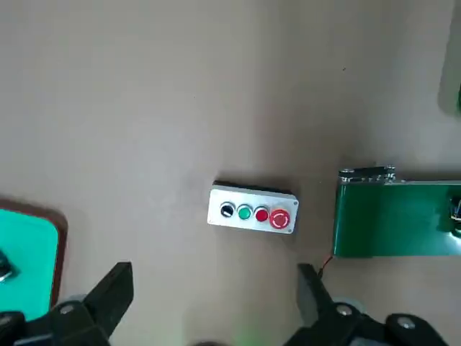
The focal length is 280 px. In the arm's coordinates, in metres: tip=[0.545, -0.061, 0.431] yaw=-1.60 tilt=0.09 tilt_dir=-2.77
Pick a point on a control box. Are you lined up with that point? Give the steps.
Control box: at (239, 207)
Going straight down, the gripper lands at: (224, 158)
Gap right in the image: about 0.029 m
Gap up in the image: about -0.082 m
Image right, in the arm's axes = (cos(yaw), sin(yaw)) = (cos(-1.60), sin(-1.60)) = (-0.029, -1.000)
Image up, in the arm's axes = (-sin(yaw), cos(yaw)) = (1.000, -0.029)
Move = gap right * image right + gap up * image up = 0.029 * (-0.029, -1.000) + (-0.082) * (1.000, -0.029) = (-0.083, -0.027) m
Target = tip + move = (0.545, -0.061) + (-0.083, -0.027) = (0.462, -0.088) m
Length of the move = sqrt((-0.083)^2 + (-0.027)^2) = 0.087 m
Lined up (within 0.02 m)? 0.087 >= 0.02, so no
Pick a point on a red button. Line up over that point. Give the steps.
Red button: at (279, 219)
Going straight down, the gripper lands at: (224, 158)
Gap right in the image: about 0.102 m
Gap up in the image: about -0.102 m
Image right, in the arm's axes = (cos(yaw), sin(yaw)) = (cos(-1.60), sin(-1.60)) = (-0.029, -1.000)
Image up, in the arm's axes = (-sin(yaw), cos(yaw)) = (1.000, -0.029)
Move = gap right * image right + gap up * image up = 0.102 * (-0.029, -1.000) + (-0.102) * (1.000, -0.029) = (-0.105, -0.099) m
Target = tip + move = (0.545, -0.061) + (-0.105, -0.099) = (0.440, -0.160) m
Length of the move = sqrt((-0.105)^2 + (-0.099)^2) = 0.144 m
Lined up before the move (within 0.02 m)? 0.144 >= 0.02, so no
